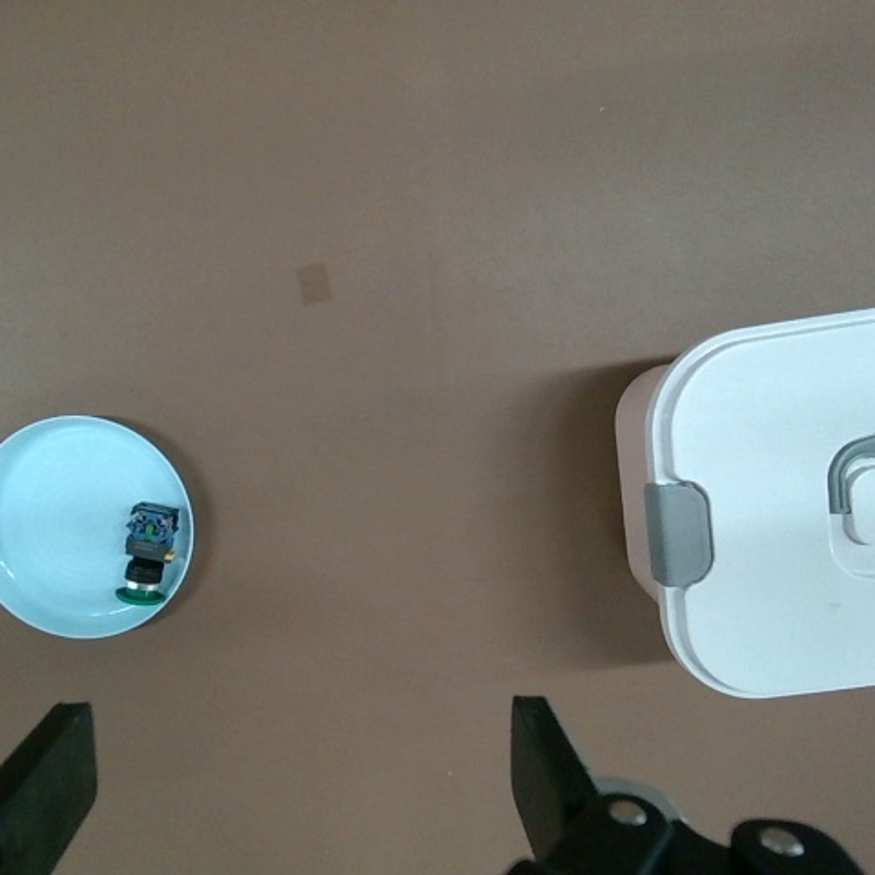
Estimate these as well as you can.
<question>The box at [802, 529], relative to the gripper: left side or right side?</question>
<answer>right</answer>
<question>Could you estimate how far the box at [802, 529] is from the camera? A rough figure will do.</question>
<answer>434 mm</answer>
